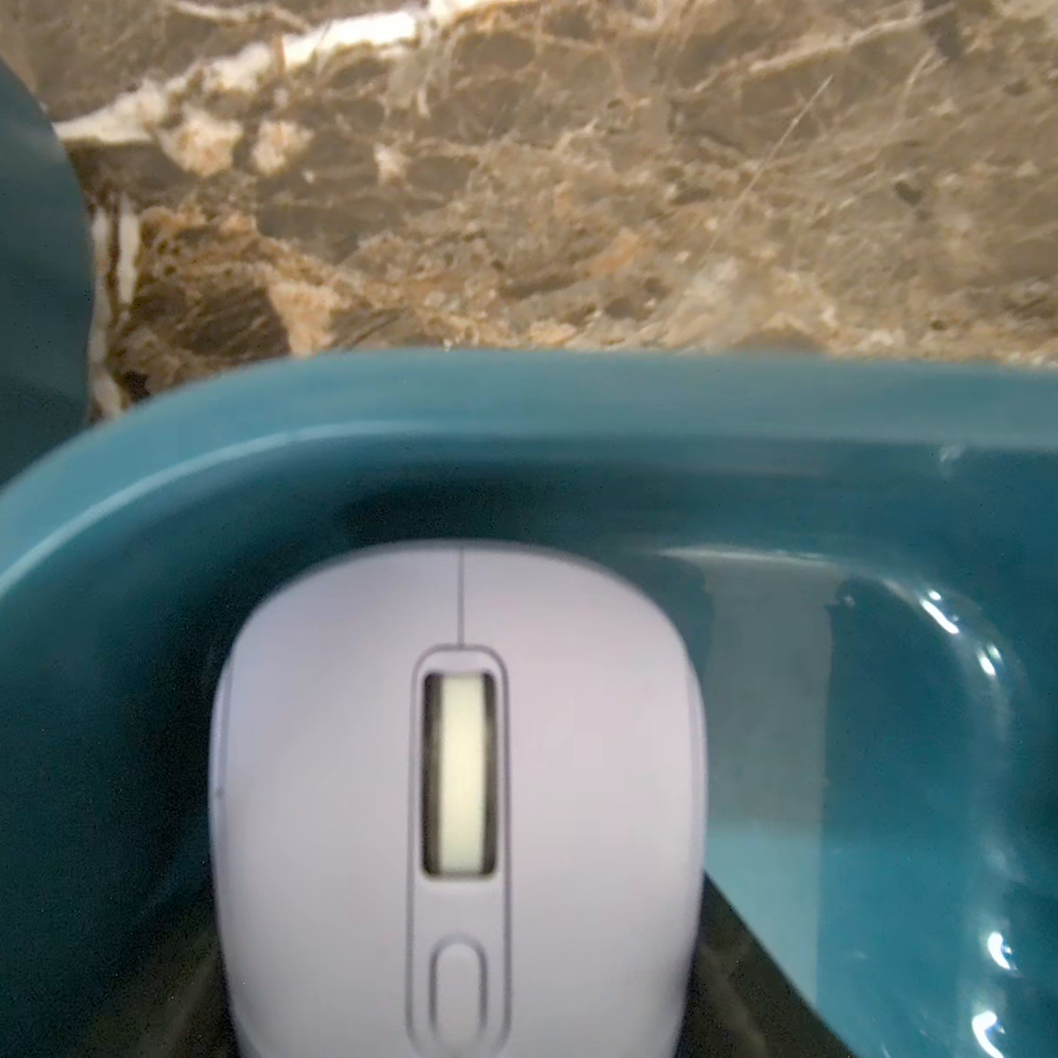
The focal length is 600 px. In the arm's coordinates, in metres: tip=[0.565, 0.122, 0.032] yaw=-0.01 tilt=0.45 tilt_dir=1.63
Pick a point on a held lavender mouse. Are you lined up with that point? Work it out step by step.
Held lavender mouse: at (458, 778)
Going straight down, the gripper lands at: (461, 864)
Offset right in the picture: about 0.000 m
Offset up in the picture: about 0.026 m
Picture right, in the arm's axes = (cos(yaw), sin(yaw)) = (cos(-0.01), sin(-0.01)) = (1.000, -0.010)
Picture up, in the arm's axes = (-sin(yaw), cos(yaw)) = (0.010, 1.000)
Move = offset right * picture right + offset up * picture up = 0.000 * (1.000, -0.010) + 0.026 * (0.010, 1.000) = (0.000, 0.026) m
Goal = tip + move = (0.565, 0.122) + (0.000, 0.026) = (0.565, 0.148) m
Distance to move = sqrt(0.000^2 + 0.026^2) = 0.026 m
Lined up (within 0.02 m)? 0.026 >= 0.02, so no
